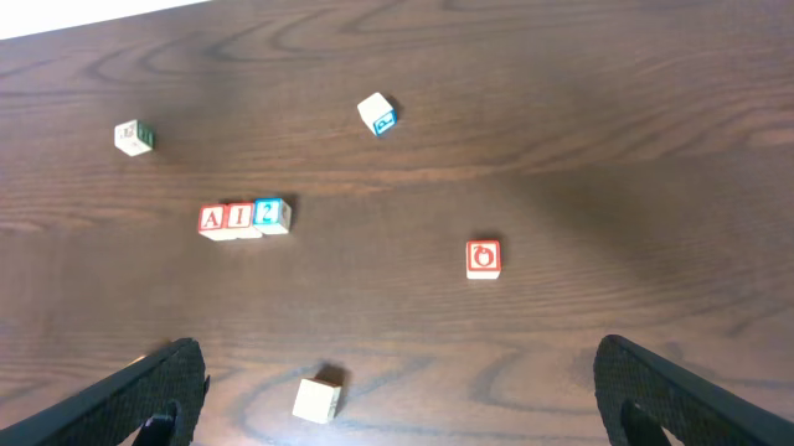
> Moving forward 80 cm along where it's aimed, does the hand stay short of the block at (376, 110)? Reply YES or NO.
NO
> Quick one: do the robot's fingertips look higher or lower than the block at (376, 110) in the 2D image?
lower
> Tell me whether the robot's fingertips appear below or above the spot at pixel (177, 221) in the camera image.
below
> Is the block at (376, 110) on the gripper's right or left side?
left
